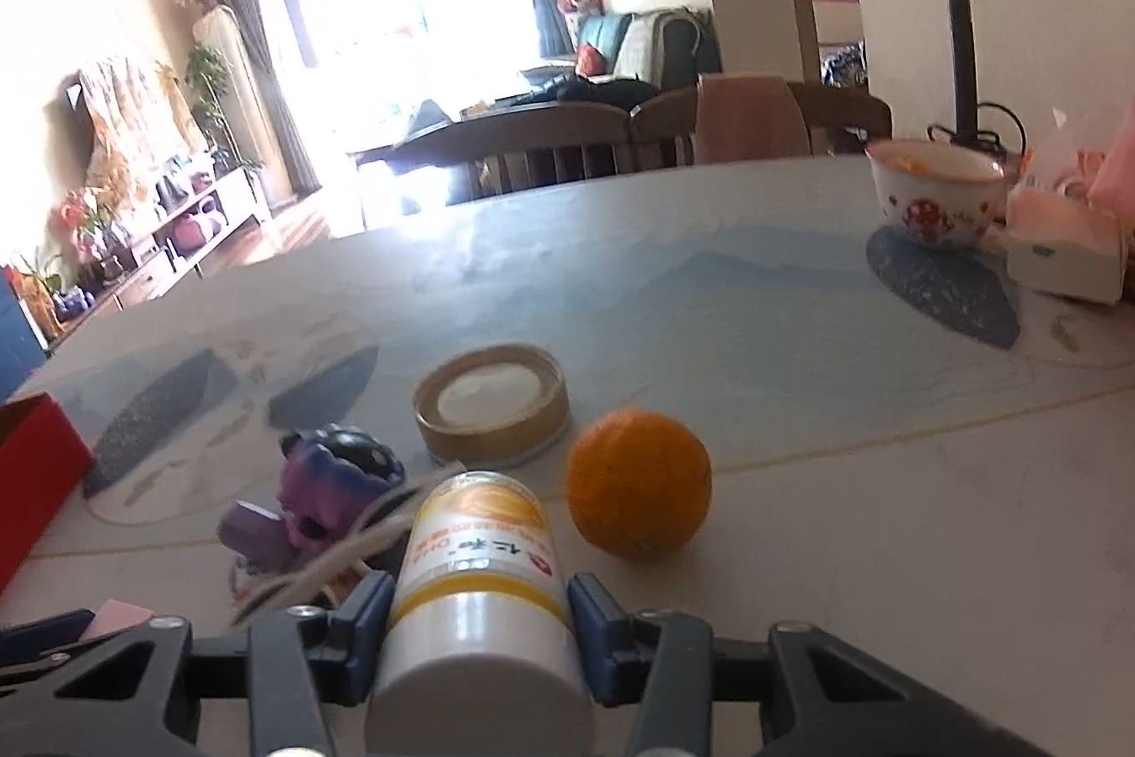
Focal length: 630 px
Given that the floral bowl at <943, 192> won't move, must the orange at <639, 474> go left or right to reach it? Answer: right
On screen, must the orange at <639, 474> move down or up to reach the floral bowl at <943, 192>? Answer: up
Which is it for the floral bowl at <943, 192> to reach the orange at <639, 474>: farther from the camera, or closer to it? Answer: closer
is a 2.7 inches opening between the fingers too small for the orange at <639, 474>? Write 1 for yes and 0 for no. Answer: 0
